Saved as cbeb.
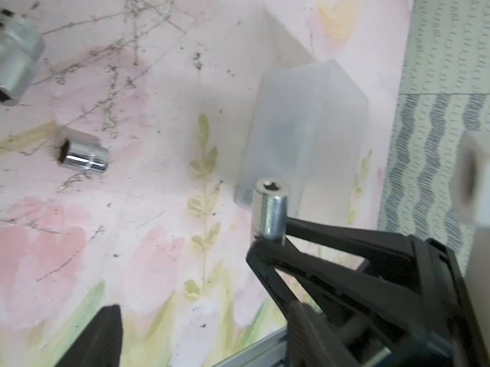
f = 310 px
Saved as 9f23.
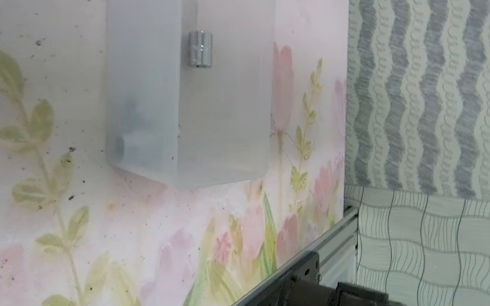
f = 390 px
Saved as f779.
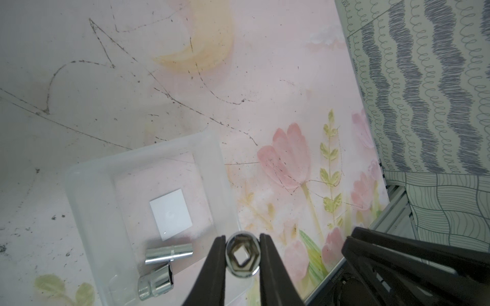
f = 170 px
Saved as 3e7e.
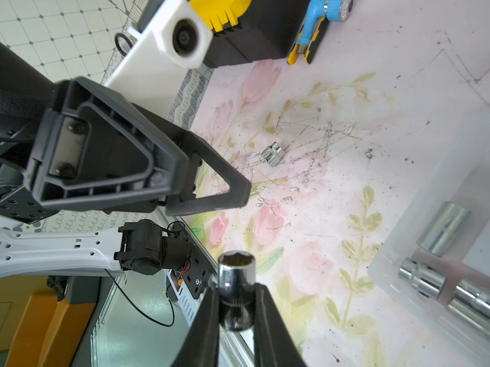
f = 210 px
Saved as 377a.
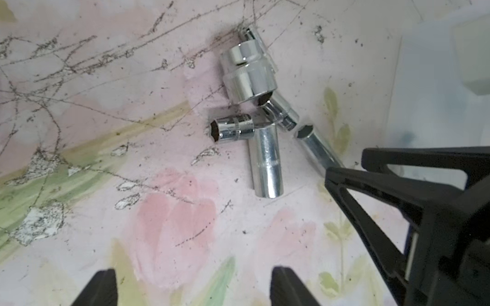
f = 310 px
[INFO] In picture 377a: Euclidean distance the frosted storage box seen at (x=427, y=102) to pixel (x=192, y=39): 232 mm
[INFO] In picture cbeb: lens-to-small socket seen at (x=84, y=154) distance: 168 mm
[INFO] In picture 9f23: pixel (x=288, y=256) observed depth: 521 mm
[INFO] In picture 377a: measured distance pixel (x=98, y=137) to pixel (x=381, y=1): 254 mm
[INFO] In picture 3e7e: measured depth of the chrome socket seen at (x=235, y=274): 83 mm
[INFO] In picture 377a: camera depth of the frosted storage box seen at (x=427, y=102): 312 mm
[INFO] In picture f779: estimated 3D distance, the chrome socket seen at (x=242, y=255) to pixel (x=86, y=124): 193 mm
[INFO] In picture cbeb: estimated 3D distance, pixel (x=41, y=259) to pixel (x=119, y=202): 57 mm
